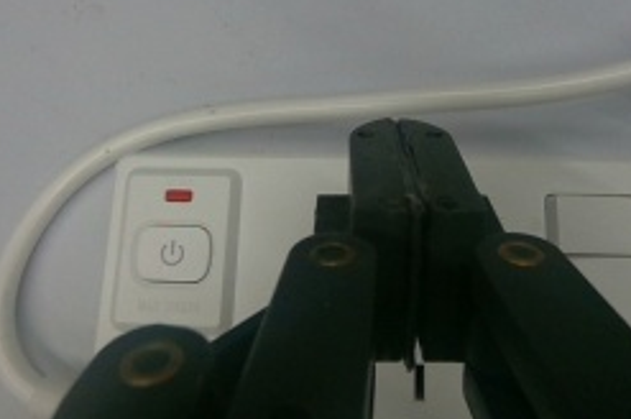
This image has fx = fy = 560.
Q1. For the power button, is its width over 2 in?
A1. No.

